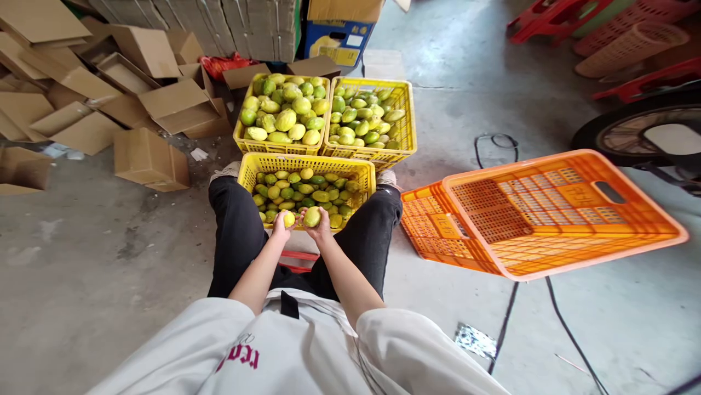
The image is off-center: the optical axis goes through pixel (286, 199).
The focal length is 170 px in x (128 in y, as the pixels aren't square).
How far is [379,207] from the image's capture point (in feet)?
1.40

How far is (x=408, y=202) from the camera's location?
0.72 m

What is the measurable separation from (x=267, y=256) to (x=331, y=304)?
0.17 metres

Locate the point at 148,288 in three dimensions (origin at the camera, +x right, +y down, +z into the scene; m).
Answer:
(-0.621, 0.536, 0.768)

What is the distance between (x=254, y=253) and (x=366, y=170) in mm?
540

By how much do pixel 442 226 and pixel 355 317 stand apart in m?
0.57

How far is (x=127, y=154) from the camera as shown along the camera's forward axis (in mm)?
672

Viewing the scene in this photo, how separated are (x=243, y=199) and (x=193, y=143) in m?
0.80

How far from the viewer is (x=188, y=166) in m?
0.91

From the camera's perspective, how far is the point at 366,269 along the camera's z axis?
37.2 cm

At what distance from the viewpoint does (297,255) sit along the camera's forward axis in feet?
2.18

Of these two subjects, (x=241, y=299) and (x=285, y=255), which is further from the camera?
(x=285, y=255)

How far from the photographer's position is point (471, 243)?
0.53 m

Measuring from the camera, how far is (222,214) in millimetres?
428

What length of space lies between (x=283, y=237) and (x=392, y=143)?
26.29 inches

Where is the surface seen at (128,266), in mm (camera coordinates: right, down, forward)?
(-757, 433, 816)

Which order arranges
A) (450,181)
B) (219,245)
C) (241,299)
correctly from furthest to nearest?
1. (450,181)
2. (219,245)
3. (241,299)

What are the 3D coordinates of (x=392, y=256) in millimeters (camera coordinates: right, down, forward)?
(474, 347, 762)

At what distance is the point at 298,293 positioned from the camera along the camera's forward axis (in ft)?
1.09

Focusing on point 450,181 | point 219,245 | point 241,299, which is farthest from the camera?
point 450,181

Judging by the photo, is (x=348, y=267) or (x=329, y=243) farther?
(x=329, y=243)

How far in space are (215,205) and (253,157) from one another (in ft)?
1.04

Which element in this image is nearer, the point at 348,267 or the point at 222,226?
the point at 348,267
